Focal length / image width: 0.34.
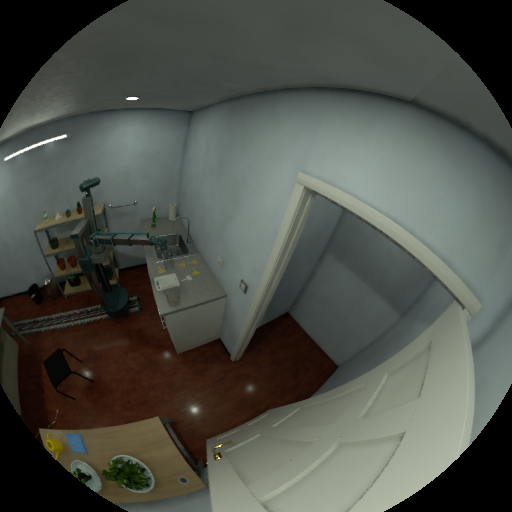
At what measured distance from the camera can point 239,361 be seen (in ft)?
5.993

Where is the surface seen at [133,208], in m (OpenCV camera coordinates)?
(-1.745, -0.677, 1.959)

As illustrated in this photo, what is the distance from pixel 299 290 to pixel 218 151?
78.21 inches

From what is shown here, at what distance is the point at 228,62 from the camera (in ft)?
1.285

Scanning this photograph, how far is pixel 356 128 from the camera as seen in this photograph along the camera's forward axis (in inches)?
17.21

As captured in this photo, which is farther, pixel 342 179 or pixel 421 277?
pixel 421 277

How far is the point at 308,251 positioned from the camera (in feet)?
5.703

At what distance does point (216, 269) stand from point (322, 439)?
1.509 meters

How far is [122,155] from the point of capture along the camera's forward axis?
1.436 metres

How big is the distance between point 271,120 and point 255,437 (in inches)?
71.02

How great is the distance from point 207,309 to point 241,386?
104.1cm

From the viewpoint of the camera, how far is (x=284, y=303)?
2306 millimetres

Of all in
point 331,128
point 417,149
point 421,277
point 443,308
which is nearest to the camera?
point 417,149

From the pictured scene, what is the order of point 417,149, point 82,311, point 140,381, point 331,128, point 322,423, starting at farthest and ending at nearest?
point 82,311
point 140,381
point 331,128
point 322,423
point 417,149

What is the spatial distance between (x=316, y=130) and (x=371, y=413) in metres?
1.016

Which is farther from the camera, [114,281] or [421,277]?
[114,281]

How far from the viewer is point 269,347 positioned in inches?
81.97

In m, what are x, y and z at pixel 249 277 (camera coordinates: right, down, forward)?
(-0.044, 0.147, 1.172)

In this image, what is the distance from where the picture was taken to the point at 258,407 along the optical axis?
138.5cm

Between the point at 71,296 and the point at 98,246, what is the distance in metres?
1.574

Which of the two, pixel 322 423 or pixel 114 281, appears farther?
pixel 114 281

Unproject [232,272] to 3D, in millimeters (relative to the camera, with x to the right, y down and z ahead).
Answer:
(-187, 131, 1355)

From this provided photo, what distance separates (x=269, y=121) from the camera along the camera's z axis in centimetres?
74.9
